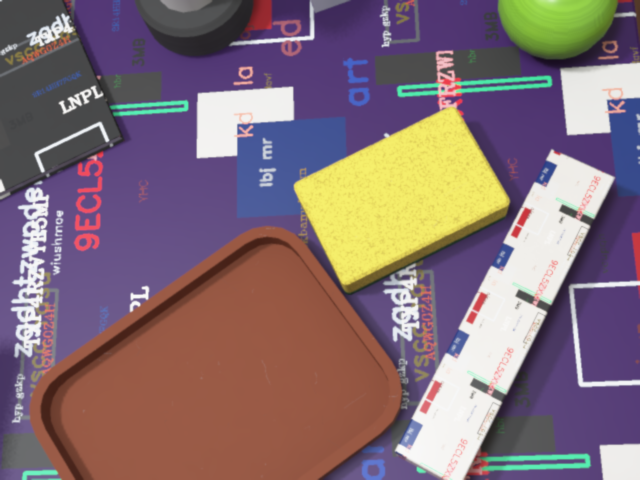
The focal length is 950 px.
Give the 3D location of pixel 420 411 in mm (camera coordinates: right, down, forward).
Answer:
(56, 96, 532)

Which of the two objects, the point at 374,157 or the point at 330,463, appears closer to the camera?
the point at 330,463

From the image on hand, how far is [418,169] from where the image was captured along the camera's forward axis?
578 millimetres

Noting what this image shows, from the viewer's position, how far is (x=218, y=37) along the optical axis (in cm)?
63.1

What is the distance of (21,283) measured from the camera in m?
0.619

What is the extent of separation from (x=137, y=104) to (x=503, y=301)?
11.06 inches

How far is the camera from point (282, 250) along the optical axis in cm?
60.2

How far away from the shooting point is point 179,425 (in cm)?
57.9

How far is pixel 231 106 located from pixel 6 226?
16.9 centimetres

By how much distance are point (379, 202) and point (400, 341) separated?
0.086 meters

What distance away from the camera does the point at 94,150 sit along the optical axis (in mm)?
637

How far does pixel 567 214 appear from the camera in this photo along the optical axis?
555mm

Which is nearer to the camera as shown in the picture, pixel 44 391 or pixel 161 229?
pixel 44 391

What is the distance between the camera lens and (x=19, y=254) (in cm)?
62.4

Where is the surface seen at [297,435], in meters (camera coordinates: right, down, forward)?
(-0.013, 0.117, 0.569)

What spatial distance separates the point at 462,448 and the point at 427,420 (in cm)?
2.4

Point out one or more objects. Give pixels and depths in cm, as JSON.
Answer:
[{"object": "sponge", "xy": [402, 200], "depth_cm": 57.4}]
